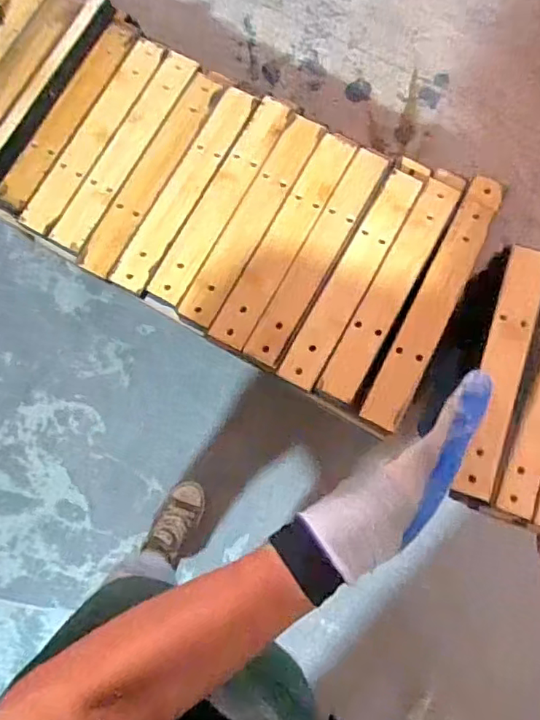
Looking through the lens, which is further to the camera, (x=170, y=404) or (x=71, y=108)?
(x=170, y=404)

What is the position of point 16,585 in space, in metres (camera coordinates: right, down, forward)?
(-0.620, 0.552, 1.354)

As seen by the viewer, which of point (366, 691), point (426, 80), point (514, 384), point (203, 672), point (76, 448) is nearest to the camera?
point (203, 672)

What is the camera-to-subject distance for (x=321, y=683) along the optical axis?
4.162 feet

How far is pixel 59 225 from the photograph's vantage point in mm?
421

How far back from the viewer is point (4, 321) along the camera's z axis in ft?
4.81

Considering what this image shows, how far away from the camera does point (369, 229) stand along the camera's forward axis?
15.89 inches

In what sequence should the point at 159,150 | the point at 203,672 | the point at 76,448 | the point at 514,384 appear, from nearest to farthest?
the point at 203,672
the point at 514,384
the point at 159,150
the point at 76,448

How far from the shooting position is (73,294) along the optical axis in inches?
57.54

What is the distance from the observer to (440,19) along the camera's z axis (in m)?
0.61

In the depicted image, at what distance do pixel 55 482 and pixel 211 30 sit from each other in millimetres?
1124

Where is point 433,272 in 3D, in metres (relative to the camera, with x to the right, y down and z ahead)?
(0.120, -0.064, 0.396)

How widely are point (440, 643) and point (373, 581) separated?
0.19m

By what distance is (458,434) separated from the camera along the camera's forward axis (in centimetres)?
35.5

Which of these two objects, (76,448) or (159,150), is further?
(76,448)

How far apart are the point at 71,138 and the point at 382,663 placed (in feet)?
4.17

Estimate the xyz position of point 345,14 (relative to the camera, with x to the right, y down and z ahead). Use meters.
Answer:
(0.087, -0.394, 0.616)

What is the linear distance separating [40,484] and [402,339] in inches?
48.81

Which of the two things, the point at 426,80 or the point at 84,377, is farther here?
the point at 84,377

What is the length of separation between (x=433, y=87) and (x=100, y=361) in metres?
1.06

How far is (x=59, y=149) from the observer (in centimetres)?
43.1

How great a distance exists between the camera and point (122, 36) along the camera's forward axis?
0.45 metres

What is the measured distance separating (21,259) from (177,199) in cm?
124.3
